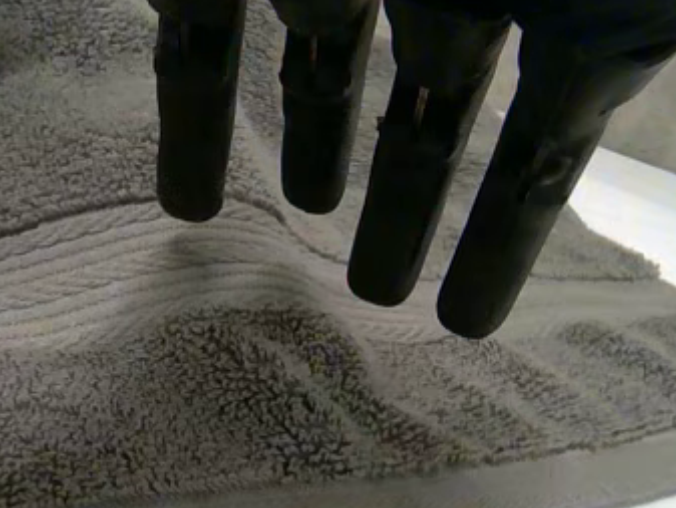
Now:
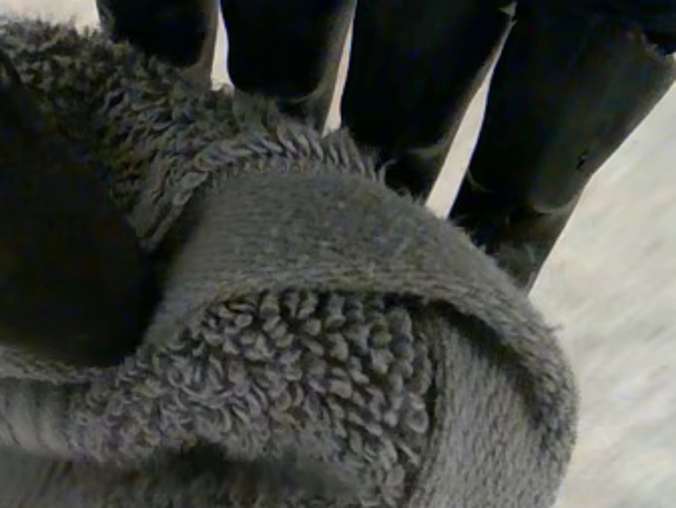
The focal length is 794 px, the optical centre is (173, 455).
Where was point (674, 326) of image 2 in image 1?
out of view
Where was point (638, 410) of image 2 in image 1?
out of view
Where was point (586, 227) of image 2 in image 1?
out of view
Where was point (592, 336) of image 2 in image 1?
out of view
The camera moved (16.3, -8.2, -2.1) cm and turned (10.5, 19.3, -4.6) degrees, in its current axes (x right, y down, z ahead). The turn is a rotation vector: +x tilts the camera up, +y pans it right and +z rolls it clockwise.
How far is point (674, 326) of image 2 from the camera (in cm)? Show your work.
In image 1: out of view, so can't triangulate
Depth ≈ 55.5 cm
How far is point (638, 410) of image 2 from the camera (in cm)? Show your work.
In image 1: out of view, so can't triangulate
Depth ≈ 57.2 cm
